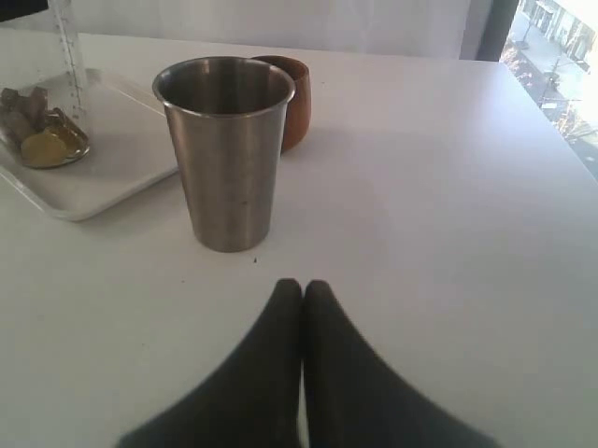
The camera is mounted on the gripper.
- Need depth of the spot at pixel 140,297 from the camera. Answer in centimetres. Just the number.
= 31.0
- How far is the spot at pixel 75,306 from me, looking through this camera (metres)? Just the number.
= 0.301
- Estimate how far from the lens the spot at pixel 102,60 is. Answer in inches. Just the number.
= 25.5
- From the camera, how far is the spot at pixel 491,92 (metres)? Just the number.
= 0.617
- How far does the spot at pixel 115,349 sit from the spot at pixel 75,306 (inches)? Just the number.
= 1.9
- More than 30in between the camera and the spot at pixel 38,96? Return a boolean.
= False
